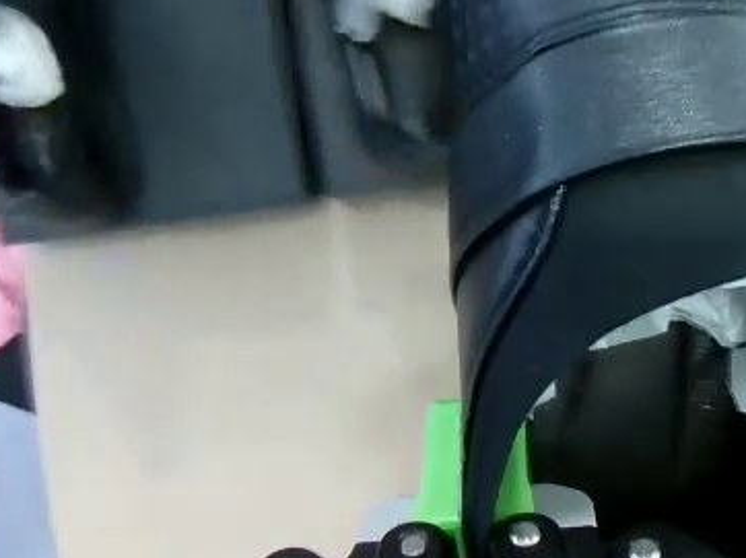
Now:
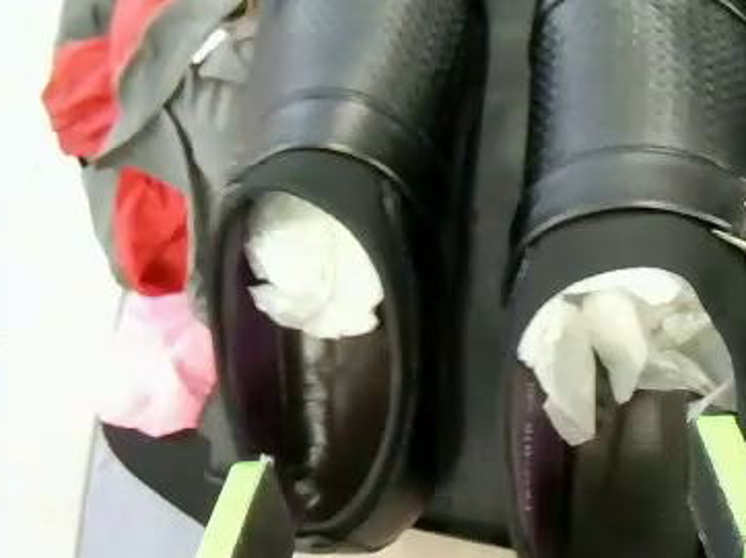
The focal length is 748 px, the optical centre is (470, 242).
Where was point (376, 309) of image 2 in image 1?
[60, 77]
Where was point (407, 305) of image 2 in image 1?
[65, 53]
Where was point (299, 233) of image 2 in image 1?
[10, 41]
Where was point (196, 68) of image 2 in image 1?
out of view
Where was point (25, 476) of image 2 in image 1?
out of view
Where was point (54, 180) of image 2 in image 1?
out of view
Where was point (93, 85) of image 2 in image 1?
out of view
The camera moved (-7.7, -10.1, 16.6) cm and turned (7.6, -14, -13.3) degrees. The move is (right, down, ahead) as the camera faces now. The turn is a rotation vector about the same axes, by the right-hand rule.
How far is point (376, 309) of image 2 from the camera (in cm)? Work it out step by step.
Match in image 1: (60, 77)
Lens distortion: too large to triangulate
Estimated depth ≈ 24.8 cm
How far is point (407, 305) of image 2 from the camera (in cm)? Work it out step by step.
Match in image 1: (65, 53)
Lens distortion: too large to triangulate
Estimated depth ≈ 21.3 cm
